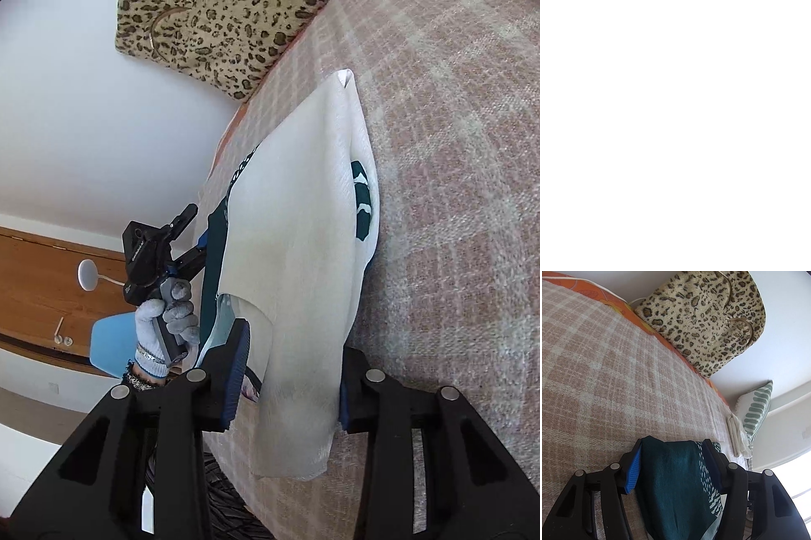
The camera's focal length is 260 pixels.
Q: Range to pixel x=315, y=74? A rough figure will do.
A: 20 cm
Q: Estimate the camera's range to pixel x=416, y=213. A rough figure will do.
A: 10 cm
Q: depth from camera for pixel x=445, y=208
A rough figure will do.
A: 9 cm
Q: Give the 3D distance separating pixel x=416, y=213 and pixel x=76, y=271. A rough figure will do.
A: 181 cm
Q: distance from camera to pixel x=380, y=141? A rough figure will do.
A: 12 cm
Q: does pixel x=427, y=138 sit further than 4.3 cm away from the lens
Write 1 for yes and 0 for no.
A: 1
